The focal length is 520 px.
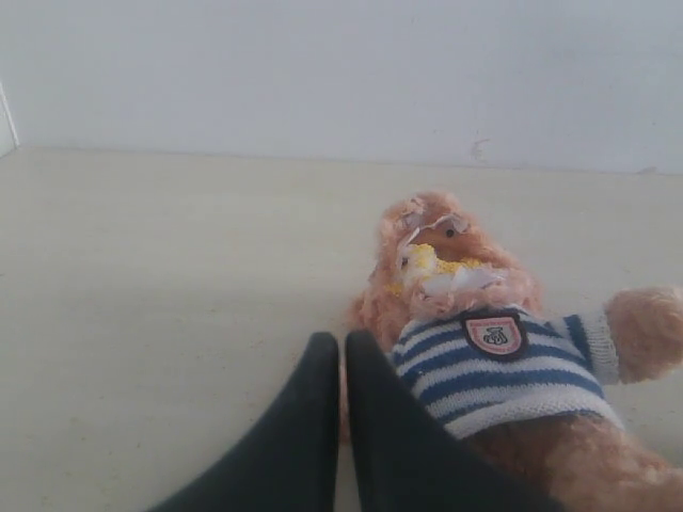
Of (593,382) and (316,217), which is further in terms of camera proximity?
(316,217)

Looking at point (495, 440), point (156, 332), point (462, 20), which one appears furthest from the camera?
point (462, 20)

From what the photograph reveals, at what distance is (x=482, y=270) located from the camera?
0.317 meters

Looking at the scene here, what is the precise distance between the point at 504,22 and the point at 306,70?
210 mm

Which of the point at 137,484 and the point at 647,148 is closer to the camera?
the point at 137,484

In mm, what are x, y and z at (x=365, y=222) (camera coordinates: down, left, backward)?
(-10, -27, -539)

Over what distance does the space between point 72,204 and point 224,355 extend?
284 mm

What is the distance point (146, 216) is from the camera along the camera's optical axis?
0.534 metres

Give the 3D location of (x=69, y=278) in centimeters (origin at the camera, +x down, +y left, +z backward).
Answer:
(3.9, 22.6, -44.4)

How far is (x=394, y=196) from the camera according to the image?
586 mm

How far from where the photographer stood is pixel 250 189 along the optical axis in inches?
23.26

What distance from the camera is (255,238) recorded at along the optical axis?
50.6cm

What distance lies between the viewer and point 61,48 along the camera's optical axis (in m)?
0.576

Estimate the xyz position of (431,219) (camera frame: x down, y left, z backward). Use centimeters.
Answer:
(-0.9, -6.3, -36.0)

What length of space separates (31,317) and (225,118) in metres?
0.305

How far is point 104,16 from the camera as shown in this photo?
1.819ft

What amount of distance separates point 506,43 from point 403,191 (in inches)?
7.35

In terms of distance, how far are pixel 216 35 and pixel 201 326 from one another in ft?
1.060

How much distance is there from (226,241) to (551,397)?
33.6 cm

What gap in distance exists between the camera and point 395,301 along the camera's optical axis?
0.336 metres

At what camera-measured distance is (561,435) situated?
0.237m

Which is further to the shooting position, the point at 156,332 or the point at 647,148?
the point at 647,148

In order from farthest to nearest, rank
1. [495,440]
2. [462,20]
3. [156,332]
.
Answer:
[462,20] > [156,332] > [495,440]
